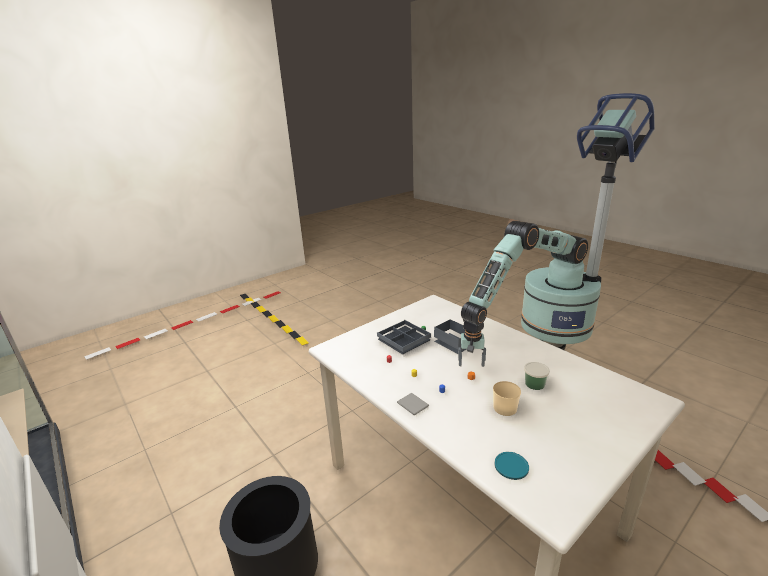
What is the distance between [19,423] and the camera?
2163 millimetres

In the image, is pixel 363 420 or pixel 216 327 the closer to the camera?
pixel 363 420

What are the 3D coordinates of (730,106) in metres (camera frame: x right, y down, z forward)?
(3.363, -1.762, 4.130)

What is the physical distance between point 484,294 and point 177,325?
3.16 meters

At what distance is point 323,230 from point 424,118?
2.70 m

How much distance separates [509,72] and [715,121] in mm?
2550

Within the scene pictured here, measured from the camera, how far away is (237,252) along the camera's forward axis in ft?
14.83

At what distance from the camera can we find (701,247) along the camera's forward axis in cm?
466.6

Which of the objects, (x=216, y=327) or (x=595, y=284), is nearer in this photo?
(x=595, y=284)

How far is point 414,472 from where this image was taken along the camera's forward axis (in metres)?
2.26

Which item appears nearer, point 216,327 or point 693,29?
point 216,327

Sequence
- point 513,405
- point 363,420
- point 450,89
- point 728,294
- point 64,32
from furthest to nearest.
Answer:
1. point 450,89
2. point 728,294
3. point 64,32
4. point 363,420
5. point 513,405

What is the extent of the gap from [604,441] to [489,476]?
427mm

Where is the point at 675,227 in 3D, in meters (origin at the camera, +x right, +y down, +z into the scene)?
(3.289, -0.683, 4.801)

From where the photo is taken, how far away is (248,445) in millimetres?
2486

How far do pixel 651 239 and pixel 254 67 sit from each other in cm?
476.2

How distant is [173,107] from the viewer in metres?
3.75

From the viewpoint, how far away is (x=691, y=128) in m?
4.42

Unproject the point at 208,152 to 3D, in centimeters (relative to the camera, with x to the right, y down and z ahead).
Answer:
(-166.7, -128.7, 404.2)

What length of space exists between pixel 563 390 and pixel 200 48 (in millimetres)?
4001

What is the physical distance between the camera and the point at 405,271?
4.77 m

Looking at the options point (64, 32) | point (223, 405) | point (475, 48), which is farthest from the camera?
point (475, 48)

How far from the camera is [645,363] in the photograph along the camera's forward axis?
3032 millimetres
